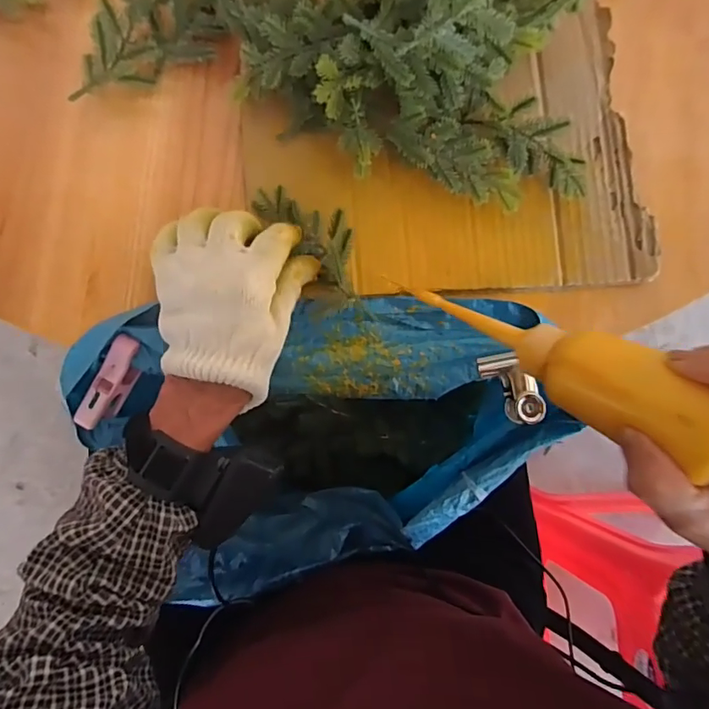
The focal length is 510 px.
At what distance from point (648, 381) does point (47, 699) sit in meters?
0.354

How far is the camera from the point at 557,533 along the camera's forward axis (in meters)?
0.918

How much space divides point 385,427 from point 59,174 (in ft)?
1.159

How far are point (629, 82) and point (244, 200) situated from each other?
32.4cm

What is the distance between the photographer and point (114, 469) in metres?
0.322

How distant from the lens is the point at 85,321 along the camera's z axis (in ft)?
1.212

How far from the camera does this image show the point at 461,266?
377 mm

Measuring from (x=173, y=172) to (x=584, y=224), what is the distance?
0.312 m

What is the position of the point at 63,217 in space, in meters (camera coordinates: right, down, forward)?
(-0.216, -0.101, 0.378)

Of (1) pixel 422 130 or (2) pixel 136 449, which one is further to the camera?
(1) pixel 422 130

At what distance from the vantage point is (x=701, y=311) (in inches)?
45.83

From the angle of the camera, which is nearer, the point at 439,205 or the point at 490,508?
the point at 439,205

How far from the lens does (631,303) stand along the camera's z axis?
388 mm

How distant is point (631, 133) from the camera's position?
1.361 ft

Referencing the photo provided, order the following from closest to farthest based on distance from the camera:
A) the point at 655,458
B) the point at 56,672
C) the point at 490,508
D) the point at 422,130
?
the point at 655,458 < the point at 56,672 < the point at 422,130 < the point at 490,508

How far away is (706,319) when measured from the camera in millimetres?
1171

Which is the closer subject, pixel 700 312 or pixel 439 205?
pixel 439 205

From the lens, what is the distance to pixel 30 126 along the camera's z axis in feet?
1.258

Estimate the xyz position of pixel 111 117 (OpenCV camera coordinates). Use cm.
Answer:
(-18.5, -18.0, 38.7)

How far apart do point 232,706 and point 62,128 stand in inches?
16.01

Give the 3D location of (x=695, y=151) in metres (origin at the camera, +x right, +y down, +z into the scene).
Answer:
(0.275, -0.163, 0.411)

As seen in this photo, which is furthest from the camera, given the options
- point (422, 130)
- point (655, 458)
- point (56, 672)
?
point (422, 130)

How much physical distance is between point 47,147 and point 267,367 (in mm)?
245
